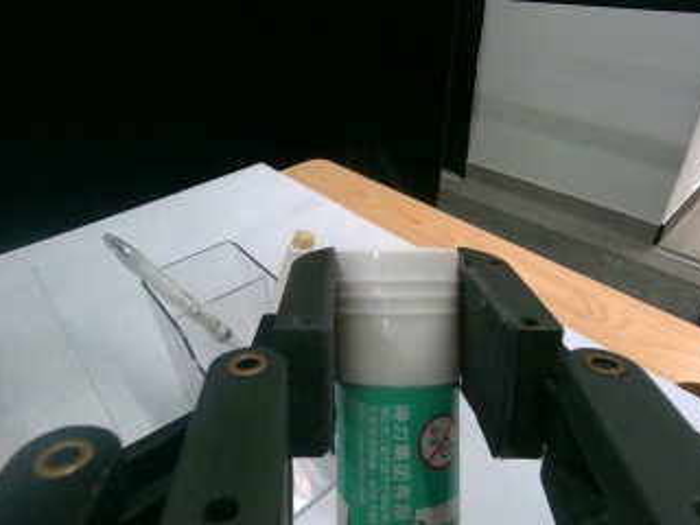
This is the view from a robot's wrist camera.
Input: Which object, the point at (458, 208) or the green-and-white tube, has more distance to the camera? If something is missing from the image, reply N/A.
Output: The point at (458, 208).
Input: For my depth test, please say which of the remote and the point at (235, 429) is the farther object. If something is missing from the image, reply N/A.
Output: N/A
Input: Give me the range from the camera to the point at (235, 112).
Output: 1027mm.
